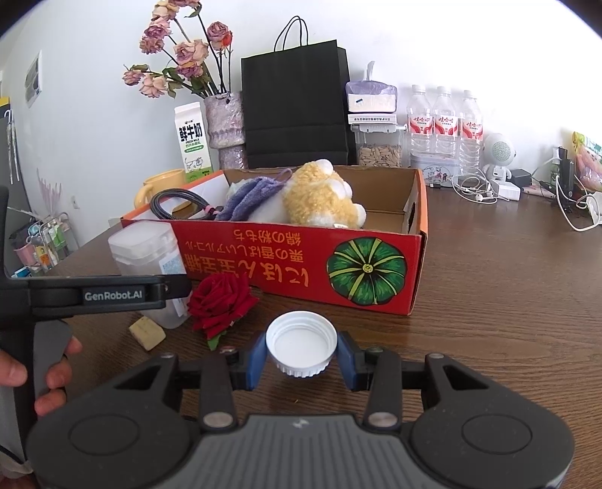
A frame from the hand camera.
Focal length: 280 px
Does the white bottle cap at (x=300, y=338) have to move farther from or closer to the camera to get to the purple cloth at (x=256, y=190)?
Farther
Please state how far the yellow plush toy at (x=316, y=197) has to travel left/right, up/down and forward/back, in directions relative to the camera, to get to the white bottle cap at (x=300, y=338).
0.012 metres left, then 0.090 metres down, then 0.065 metres back
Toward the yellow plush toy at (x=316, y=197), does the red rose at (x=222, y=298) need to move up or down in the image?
Up
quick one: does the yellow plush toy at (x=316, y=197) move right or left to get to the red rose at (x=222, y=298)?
Left
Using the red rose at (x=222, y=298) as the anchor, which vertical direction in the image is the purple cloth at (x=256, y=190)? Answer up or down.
Up
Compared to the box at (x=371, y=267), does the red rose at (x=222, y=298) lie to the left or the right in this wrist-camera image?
Left
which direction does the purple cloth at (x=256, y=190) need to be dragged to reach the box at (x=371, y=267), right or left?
Right
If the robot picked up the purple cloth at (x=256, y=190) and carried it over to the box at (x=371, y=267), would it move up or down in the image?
Down
